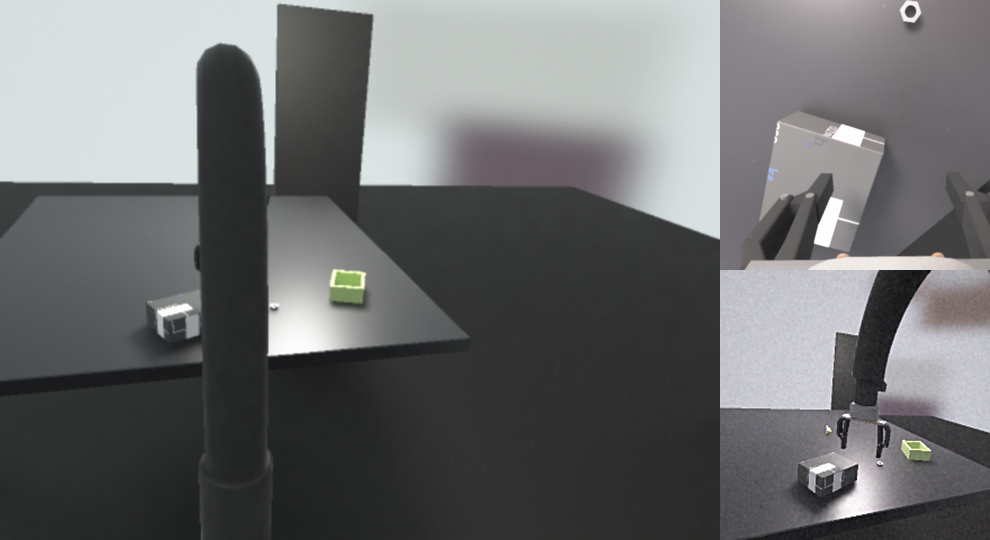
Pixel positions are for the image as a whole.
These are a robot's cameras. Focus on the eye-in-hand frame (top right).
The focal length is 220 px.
Prompt: How far from the camera would you say the box is? [inches] Return JSON.
Response: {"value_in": 7.8}

Prompt: how much do we shift the wrist sideways to center the fingers on the box
[inches] Return JSON. Use signs: + is right.
Response: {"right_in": -2.5}

Prompt: Give the lateral move that would center the gripper on the nut. [inches] Return JSON. Count right as positive.
Response: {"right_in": 0.8}

Prompt: How far away along the pointing direction is the nut from the gripper fingertips? [inches] Return JSON.
Response: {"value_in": 2.8}

